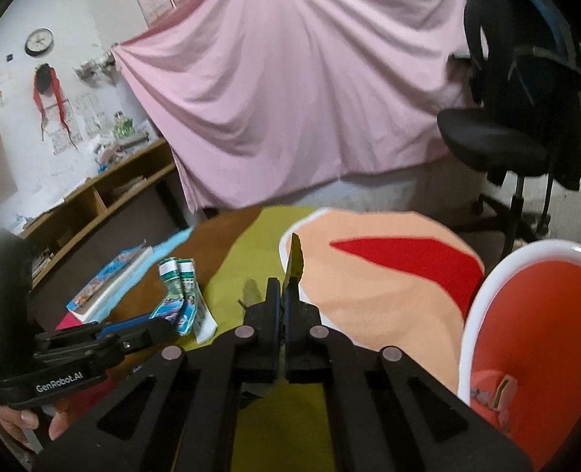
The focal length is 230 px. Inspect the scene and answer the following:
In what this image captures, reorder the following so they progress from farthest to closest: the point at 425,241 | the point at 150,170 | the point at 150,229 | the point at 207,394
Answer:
the point at 150,229
the point at 150,170
the point at 425,241
the point at 207,394

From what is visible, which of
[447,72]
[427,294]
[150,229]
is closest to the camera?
[427,294]

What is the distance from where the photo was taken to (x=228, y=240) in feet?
0.932

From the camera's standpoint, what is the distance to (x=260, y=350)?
0.072 meters

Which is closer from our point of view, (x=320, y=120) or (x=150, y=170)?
(x=320, y=120)

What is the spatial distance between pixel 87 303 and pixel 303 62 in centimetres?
97.6

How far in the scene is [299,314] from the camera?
8.7 cm

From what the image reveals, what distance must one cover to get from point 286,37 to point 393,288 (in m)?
0.939

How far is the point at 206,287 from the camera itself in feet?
0.736

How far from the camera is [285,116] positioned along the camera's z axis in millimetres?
851

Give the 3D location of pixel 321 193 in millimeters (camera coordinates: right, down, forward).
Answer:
(144, -197, 1057)

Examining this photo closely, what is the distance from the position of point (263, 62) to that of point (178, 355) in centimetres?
97.7

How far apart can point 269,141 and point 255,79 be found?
275mm

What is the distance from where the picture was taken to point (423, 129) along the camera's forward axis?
73.0 centimetres

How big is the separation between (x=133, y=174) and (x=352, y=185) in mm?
1018

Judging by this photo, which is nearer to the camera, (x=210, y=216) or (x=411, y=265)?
(x=411, y=265)

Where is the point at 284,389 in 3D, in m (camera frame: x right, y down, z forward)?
(-0.003, 0.090, 0.116)

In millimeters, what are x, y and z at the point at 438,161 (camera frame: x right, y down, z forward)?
(632, -310, 812)

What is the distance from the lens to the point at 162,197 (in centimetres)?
128.8

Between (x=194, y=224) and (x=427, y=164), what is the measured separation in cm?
133.3

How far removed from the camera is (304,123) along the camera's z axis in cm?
85.8

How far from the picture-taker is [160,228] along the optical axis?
1.297 m

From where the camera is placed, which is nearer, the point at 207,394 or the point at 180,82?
the point at 207,394
